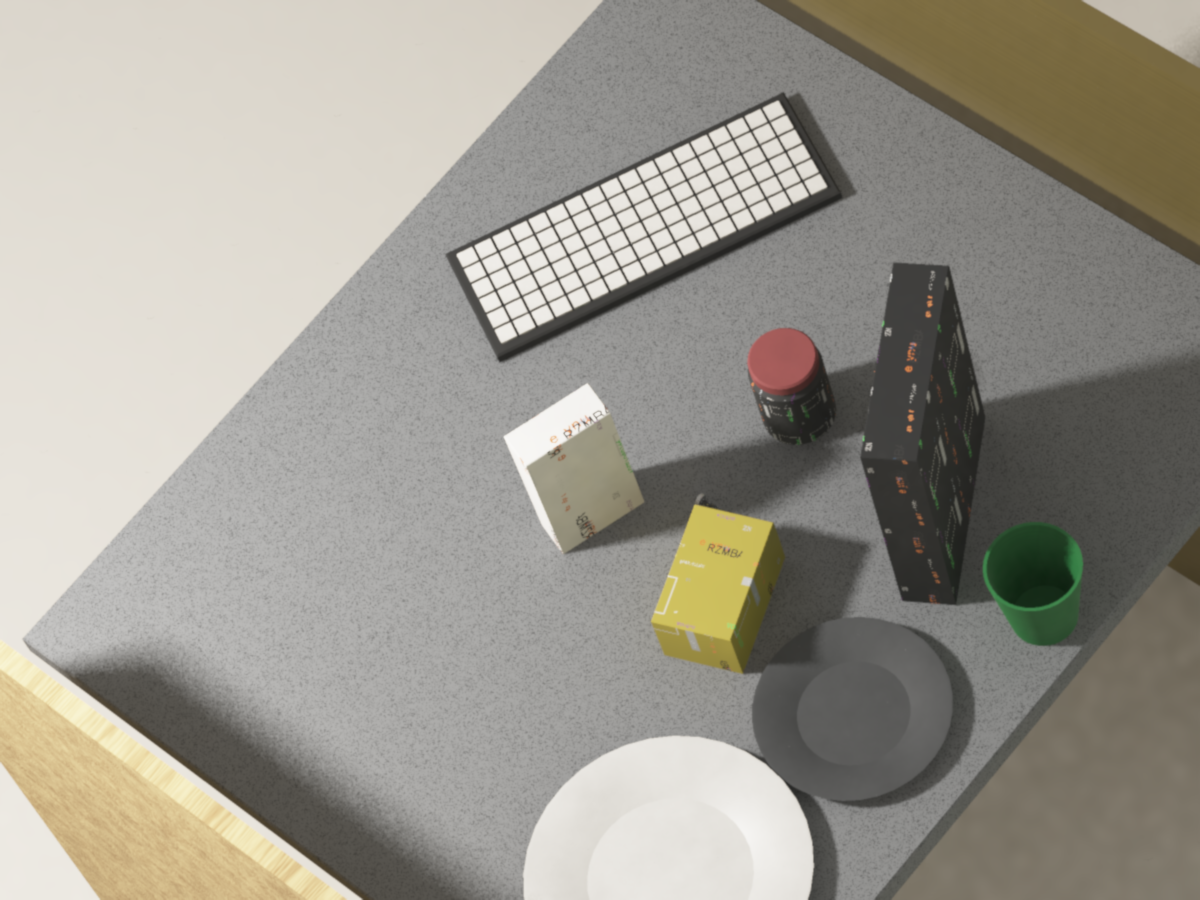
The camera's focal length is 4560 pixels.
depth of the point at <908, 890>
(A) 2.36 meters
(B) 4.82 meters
B
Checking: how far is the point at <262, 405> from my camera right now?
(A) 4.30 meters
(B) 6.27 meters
A
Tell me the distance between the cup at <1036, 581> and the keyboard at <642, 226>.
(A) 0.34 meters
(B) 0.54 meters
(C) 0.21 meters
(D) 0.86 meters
B
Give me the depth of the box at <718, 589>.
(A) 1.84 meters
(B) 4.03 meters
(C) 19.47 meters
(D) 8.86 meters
B
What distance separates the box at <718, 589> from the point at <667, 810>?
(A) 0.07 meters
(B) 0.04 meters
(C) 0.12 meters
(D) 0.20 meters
D
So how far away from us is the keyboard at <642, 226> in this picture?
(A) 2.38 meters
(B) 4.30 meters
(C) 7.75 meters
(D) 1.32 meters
B
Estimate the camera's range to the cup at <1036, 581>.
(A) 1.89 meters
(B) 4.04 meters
B
